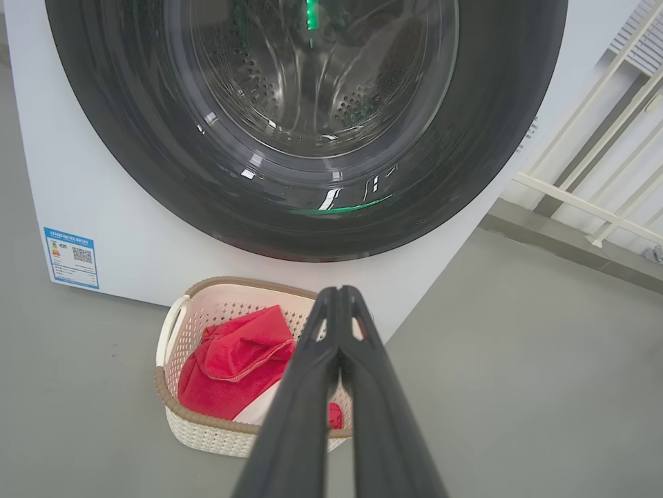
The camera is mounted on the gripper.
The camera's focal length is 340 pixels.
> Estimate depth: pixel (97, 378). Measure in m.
0.442 meters.
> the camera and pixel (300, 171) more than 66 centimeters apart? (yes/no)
No.
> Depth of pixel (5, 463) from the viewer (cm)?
33.5 centimeters.
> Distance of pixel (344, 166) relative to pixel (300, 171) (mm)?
58 millimeters.
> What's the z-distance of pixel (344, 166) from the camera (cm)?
44.6 centimeters.
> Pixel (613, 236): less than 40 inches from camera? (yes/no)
No.
